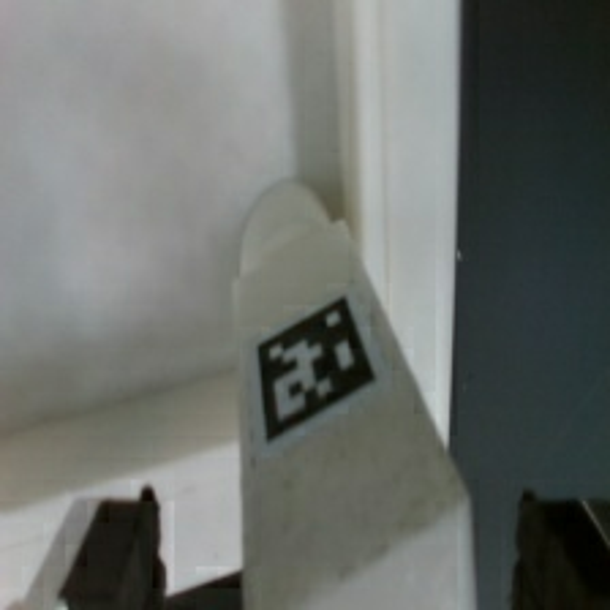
Is pixel (x=47, y=341) in front of pixel (x=458, y=246), as seen from the camera? Format: JSON
=> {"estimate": true}
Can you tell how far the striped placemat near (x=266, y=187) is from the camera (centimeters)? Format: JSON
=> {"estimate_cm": null}
Depth to pixel (x=573, y=249), please. (Unit: centimeters) Format: JSON
=> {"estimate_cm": 16.8}
